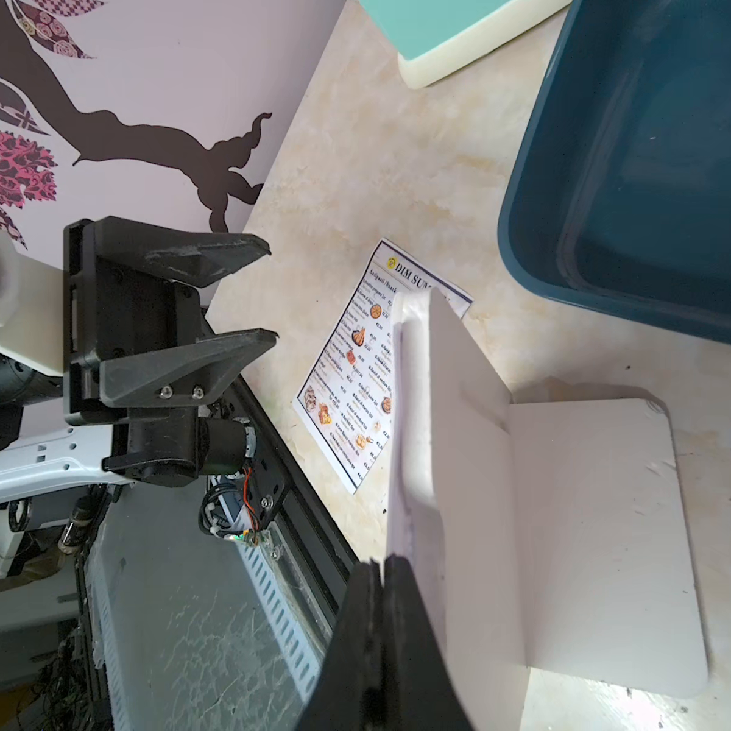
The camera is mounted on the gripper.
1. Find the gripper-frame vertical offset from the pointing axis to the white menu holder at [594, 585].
down by 149 mm
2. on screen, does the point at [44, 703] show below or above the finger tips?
below
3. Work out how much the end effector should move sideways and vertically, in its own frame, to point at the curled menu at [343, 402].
left by 46 mm, then down by 152 mm
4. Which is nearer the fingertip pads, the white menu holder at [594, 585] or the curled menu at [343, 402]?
the white menu holder
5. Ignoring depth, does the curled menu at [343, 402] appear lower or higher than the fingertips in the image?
higher
